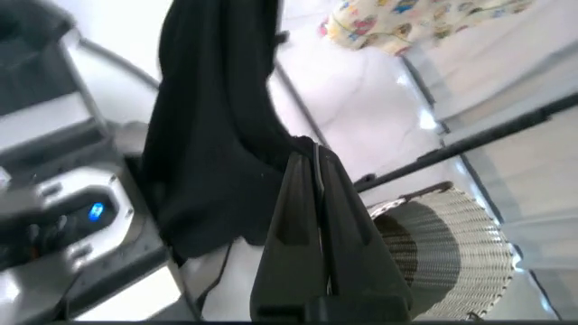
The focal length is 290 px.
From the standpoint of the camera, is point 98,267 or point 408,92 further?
point 408,92

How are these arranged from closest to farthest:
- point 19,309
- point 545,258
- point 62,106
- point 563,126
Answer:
point 19,309 < point 62,106 < point 563,126 < point 545,258

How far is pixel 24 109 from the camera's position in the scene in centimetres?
43.9

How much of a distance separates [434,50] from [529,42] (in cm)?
37.8

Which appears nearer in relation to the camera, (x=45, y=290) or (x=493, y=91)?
(x=45, y=290)

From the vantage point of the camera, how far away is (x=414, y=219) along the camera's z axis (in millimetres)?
954

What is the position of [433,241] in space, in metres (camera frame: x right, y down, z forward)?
(0.482, 0.258, 0.952)

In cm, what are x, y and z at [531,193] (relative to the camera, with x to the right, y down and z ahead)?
(105.9, 13.4, 125.0)

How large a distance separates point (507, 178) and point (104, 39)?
68.07 inches

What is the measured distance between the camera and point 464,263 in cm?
86.8

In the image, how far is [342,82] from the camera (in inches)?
52.57

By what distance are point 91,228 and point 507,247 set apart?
3.137 ft

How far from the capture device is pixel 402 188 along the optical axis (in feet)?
4.17

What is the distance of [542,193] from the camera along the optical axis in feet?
3.98

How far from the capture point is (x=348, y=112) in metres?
1.29

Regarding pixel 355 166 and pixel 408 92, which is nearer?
pixel 355 166

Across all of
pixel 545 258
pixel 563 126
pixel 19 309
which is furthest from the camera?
pixel 545 258

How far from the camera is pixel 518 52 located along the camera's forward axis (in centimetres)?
112.5

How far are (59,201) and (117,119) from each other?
0.58 meters

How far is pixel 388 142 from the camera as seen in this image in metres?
1.32

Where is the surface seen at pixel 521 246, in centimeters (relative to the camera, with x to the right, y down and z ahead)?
(108.7, 39.0, 133.6)

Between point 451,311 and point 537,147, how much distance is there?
0.87m

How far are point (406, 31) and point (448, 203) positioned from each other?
48.4 centimetres
